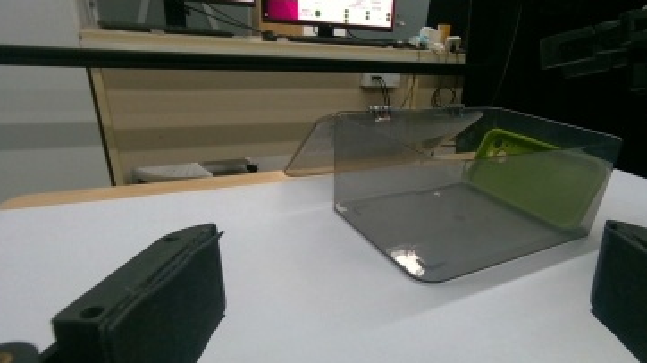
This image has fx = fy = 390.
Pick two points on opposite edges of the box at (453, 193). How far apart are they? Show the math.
Actual size: about 25.4 cm
Edge pixels: (334, 199), (604, 187)
Apparent size = sqrt((604 - 334)^2 + (199 - 187)^2) = 270 px
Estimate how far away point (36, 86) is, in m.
1.066
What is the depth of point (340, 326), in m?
0.244
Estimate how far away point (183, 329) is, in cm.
7.7
